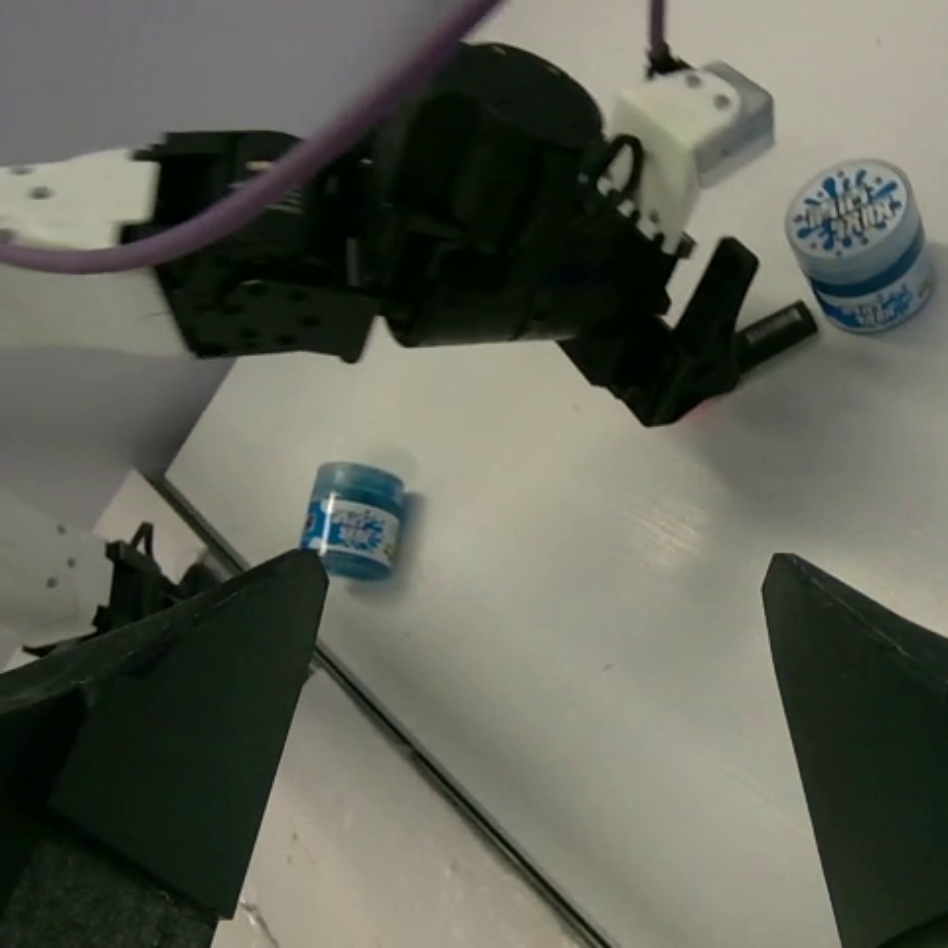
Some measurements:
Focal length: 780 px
I need to move sideways to line up with the small round blue plastic jar at column 352, row 524, and the move is 14 cm to the left.
The fingertips would come level with the small round blue plastic jar at column 352, row 524 after a forward move of 23 cm.
